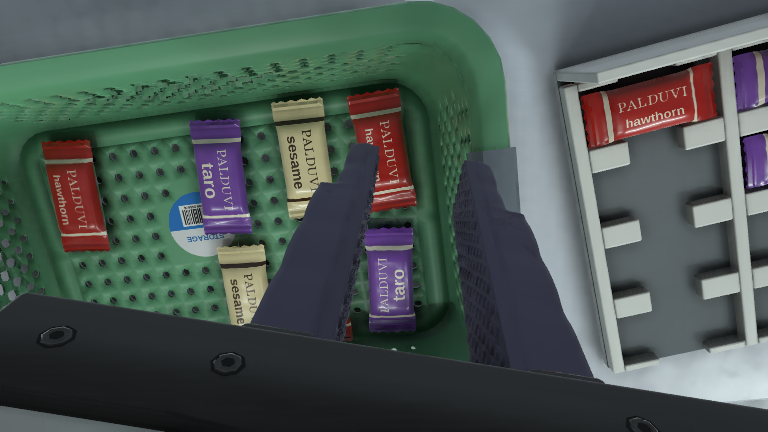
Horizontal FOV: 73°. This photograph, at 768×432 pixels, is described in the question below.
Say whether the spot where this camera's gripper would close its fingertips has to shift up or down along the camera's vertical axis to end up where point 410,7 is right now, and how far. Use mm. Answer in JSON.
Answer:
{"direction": "up", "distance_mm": 70}

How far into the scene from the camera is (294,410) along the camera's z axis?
0.217 feet

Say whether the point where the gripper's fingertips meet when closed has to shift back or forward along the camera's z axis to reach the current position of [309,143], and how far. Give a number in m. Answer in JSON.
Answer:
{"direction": "forward", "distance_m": 0.069}

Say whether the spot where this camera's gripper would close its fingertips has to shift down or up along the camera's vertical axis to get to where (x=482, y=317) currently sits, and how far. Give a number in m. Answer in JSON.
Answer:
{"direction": "down", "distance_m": 0.039}

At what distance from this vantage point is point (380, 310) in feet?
0.990

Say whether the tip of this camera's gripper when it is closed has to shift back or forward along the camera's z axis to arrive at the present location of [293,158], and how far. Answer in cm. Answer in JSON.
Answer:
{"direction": "forward", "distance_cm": 7.2}

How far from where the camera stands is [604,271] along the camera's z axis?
289mm

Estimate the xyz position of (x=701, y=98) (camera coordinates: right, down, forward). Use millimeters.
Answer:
(163, -60, 264)

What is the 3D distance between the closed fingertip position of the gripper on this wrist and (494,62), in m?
0.059

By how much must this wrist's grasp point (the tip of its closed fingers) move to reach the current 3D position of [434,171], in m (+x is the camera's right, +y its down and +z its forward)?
(0.015, -0.011, 0.083)

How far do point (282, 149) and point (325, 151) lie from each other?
0.076 feet

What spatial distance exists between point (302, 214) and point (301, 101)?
63 millimetres

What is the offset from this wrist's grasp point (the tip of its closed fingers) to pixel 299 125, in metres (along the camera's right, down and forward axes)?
(-0.058, -0.034, 0.067)

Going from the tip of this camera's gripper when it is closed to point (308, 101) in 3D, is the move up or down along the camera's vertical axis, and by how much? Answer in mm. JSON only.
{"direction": "up", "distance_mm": 47}

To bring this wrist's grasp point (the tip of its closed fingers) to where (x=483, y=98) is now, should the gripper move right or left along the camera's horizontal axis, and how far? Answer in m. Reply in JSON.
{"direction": "right", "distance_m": 0.029}

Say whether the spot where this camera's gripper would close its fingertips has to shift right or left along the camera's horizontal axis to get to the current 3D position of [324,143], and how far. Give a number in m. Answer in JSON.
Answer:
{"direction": "left", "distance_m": 0.045}

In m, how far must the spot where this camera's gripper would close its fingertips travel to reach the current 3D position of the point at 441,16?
0.068

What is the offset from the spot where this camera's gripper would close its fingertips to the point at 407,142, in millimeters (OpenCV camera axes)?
(0, -27, 79)

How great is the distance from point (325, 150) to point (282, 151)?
0.023 metres

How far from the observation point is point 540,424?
7.0cm
